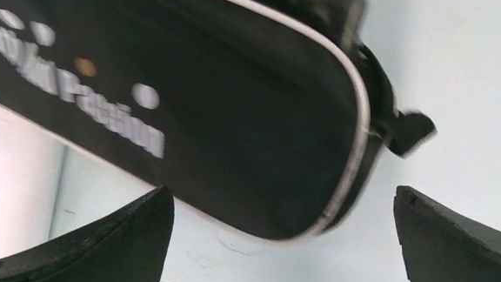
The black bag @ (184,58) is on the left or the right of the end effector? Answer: left
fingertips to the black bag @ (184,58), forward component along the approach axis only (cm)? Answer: approx. 4.4 cm
